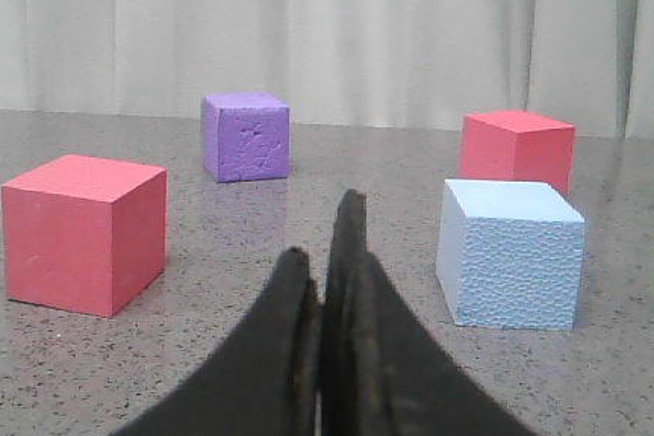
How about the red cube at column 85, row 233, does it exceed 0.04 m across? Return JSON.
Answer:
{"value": true}
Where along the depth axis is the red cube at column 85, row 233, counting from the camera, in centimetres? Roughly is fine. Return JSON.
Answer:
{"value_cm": 36}
